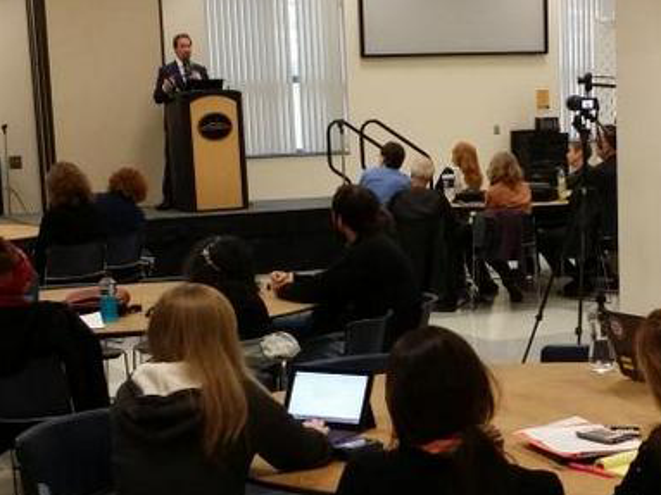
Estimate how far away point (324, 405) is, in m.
2.939
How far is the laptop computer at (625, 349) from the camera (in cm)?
336.7
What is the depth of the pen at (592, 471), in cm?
253.6
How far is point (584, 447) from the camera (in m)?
2.674
